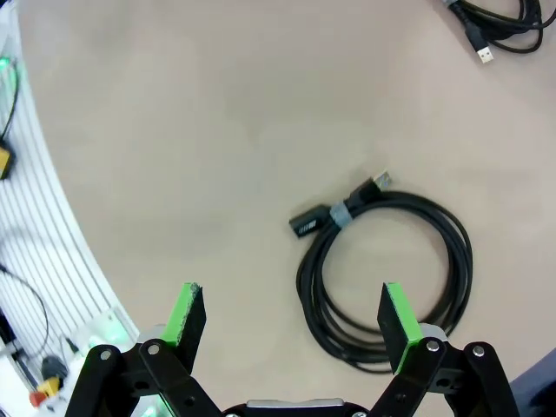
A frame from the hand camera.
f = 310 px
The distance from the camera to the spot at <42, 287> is 50.4 centimetres.
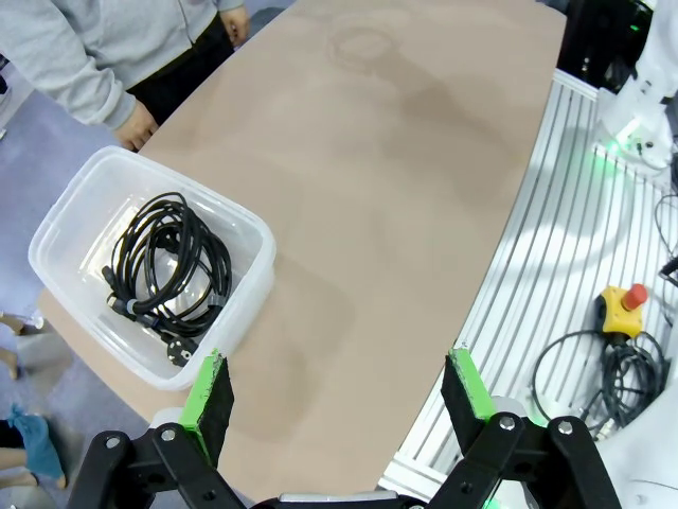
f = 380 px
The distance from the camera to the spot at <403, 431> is 41.4 centimetres.
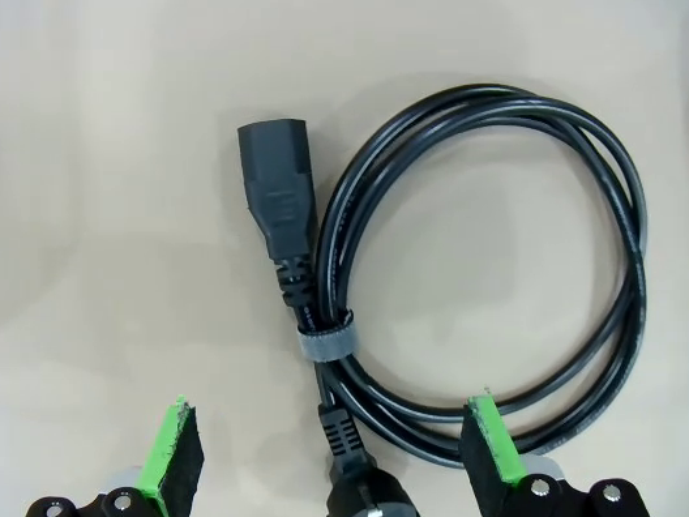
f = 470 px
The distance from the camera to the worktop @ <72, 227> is 15.5 centimetres.
